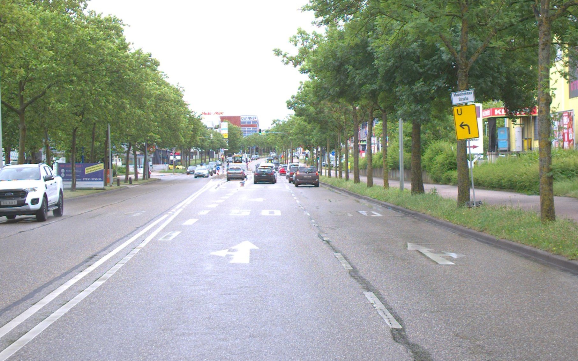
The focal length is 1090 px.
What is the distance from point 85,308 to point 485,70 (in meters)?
26.6

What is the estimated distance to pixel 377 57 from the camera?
133ft

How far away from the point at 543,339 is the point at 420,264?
24.2 feet

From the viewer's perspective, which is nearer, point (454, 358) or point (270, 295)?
point (454, 358)

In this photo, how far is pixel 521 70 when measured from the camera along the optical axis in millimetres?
37040

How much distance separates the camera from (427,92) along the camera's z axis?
122 ft

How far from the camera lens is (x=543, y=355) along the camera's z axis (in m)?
8.95

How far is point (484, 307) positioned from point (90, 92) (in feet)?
169

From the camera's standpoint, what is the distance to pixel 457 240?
76.1ft

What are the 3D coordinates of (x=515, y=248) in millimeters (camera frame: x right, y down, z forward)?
(4301, 1279, 20785)

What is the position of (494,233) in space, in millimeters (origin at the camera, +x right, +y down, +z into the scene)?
(4417, 1137, 23547)

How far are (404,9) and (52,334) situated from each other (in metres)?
23.1

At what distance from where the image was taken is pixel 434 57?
3904cm

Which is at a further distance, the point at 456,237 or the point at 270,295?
the point at 456,237

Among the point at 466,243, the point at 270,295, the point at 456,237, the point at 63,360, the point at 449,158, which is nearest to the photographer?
the point at 63,360

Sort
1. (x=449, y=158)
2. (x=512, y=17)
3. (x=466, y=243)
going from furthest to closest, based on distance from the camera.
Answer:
(x=449, y=158) > (x=512, y=17) > (x=466, y=243)

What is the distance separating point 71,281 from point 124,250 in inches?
199

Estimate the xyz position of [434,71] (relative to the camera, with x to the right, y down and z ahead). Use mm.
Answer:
(5011, -3717, 37576)

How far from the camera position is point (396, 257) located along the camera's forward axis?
18687 millimetres

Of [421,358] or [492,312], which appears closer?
[421,358]

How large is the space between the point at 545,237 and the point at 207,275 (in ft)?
23.7

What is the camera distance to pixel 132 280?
14744mm

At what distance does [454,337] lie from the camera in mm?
10062
